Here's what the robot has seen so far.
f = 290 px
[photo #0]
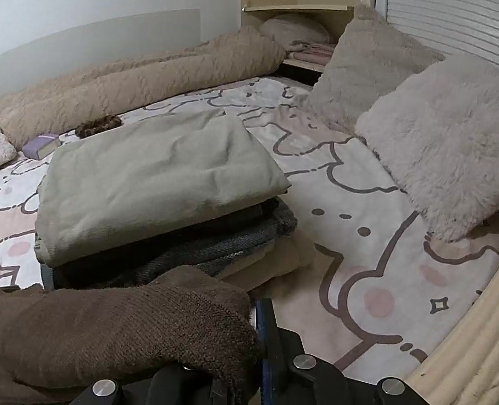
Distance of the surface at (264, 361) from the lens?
Looks like 74 mm.
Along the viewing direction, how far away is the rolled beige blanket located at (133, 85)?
Maybe 950 mm.
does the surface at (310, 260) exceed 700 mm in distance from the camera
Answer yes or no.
No
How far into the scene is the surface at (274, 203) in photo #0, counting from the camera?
Around 300 mm.
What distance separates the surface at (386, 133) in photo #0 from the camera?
That's 508 mm.
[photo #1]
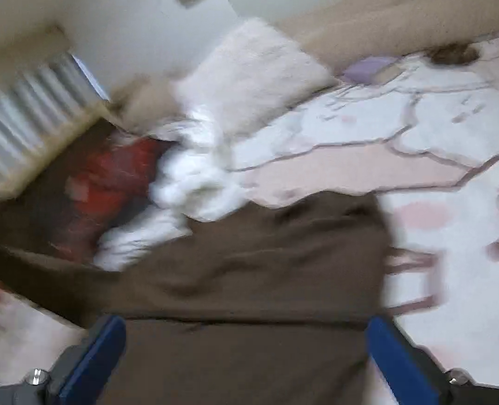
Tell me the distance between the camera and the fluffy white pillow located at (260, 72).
It's roughly 721 mm from the lens.
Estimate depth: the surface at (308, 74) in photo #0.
1108 mm from the camera.
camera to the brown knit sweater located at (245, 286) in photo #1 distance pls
Roughly 301 mm from the viewpoint.
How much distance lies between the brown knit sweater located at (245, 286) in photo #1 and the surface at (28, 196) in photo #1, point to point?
That's roughly 839 mm.
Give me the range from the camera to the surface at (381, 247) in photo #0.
About 363 mm.
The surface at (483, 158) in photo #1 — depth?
I'd estimate 268 mm.
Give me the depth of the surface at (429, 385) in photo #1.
The surface at (429, 385) in photo #1 sits about 57 mm away.
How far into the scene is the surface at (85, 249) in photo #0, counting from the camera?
The depth is 221 mm.
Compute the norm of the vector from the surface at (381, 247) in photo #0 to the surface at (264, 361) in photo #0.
roughly 340 mm
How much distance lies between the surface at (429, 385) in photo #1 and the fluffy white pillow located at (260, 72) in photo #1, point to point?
They're about 778 mm apart.
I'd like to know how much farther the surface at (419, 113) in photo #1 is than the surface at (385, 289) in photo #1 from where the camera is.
183 mm more distance.
